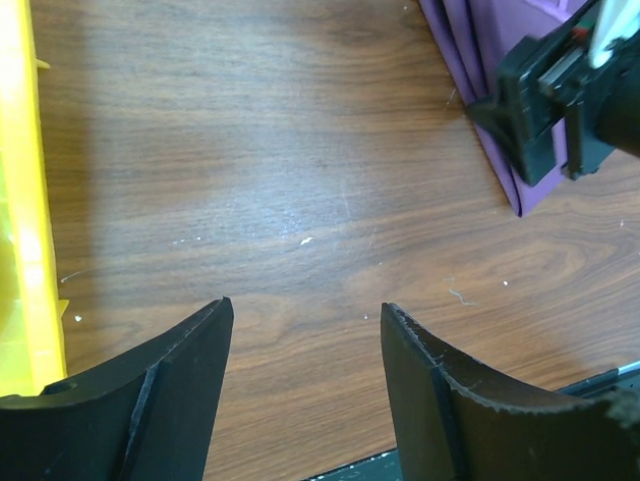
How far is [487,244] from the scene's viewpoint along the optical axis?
0.351 metres

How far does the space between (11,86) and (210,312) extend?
120mm

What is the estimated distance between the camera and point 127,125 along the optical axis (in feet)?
0.721

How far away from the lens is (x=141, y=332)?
0.846 feet

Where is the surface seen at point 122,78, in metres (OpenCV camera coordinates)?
(-0.105, -0.086, 0.212)

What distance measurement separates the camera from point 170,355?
9.2 centimetres

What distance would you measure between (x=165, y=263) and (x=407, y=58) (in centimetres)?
21.0

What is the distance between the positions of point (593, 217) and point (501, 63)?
0.962 feet

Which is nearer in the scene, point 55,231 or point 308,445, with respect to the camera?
point 55,231

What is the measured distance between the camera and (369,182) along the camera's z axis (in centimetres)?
28.7

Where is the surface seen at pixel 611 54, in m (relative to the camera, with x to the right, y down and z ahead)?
(0.127, -0.081, 0.169)

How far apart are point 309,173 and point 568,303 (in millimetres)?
339

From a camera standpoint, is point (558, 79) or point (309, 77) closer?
point (558, 79)

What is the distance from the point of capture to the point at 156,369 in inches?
3.29

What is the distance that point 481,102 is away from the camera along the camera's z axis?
26.5cm

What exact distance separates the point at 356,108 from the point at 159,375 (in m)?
0.225

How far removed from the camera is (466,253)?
344 millimetres

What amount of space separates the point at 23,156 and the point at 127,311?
0.121 meters

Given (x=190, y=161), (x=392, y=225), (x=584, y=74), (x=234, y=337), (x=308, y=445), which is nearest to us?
(x=584, y=74)

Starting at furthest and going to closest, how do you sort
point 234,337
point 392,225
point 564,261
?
point 564,261 → point 392,225 → point 234,337

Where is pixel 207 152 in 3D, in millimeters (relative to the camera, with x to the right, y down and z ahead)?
(-68, -53, 240)

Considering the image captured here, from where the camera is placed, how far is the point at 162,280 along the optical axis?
0.253 metres

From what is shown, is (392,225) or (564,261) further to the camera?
(564,261)
